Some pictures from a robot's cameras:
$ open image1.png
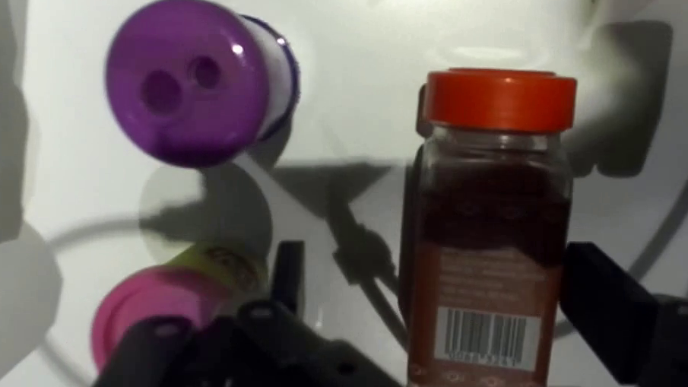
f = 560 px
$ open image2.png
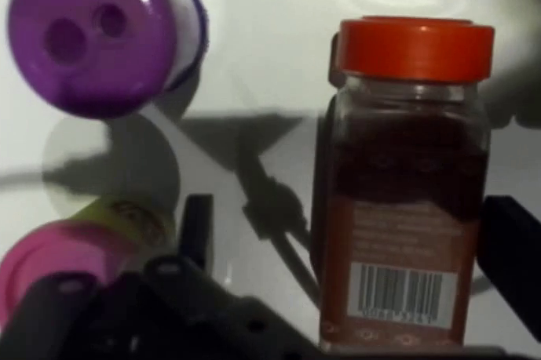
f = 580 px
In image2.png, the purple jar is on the left.
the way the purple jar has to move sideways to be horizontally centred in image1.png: right.
